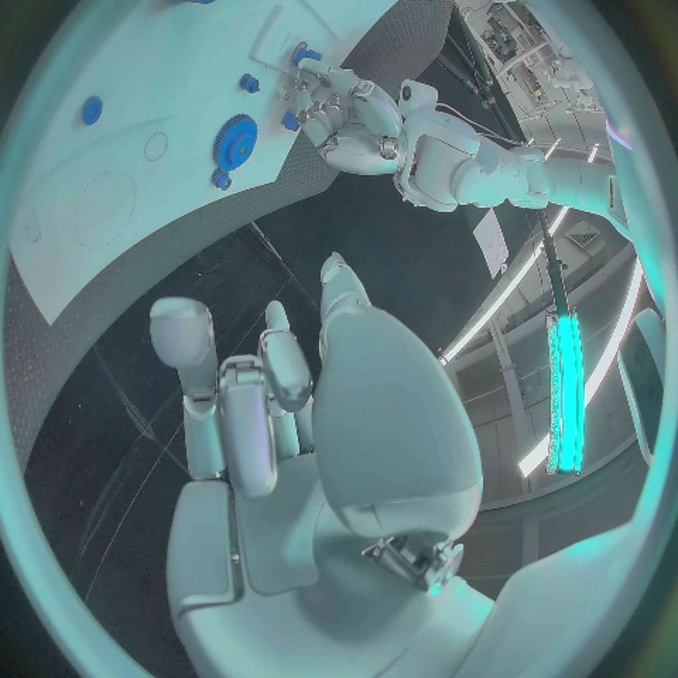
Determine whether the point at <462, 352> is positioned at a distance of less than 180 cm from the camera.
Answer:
No
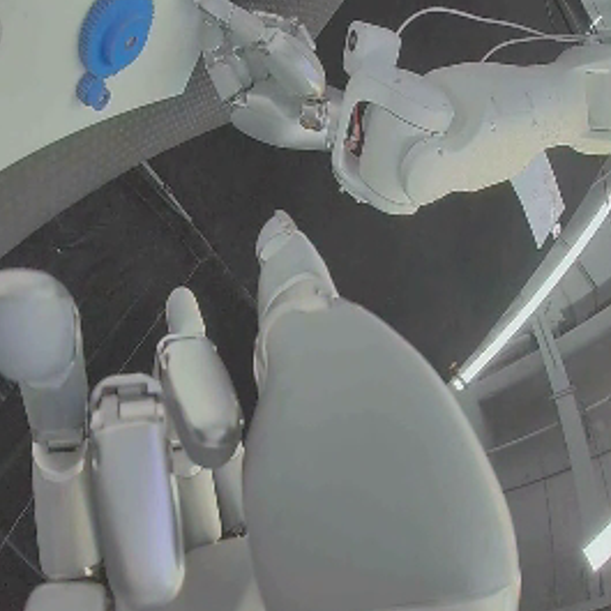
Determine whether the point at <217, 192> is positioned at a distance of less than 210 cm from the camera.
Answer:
Yes
